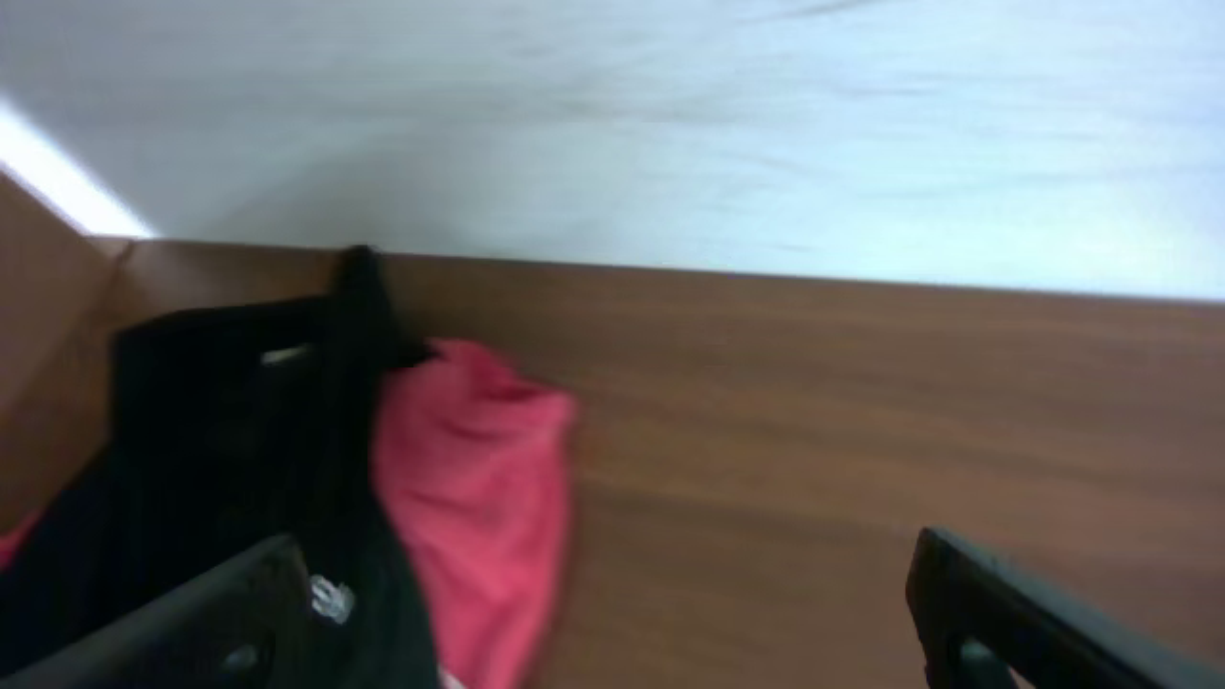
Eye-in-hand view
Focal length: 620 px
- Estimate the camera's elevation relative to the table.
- 31.2 cm
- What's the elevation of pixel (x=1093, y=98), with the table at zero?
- 12.7 cm
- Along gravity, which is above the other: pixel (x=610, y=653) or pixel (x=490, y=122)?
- pixel (x=490, y=122)
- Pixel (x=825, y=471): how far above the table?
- 0.0 cm
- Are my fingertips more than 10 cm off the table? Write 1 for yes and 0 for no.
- 1
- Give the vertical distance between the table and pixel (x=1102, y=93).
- 12.9 cm
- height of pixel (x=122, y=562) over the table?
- 4.2 cm
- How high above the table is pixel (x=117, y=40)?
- 17.0 cm
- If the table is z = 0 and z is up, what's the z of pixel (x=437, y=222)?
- 3.3 cm
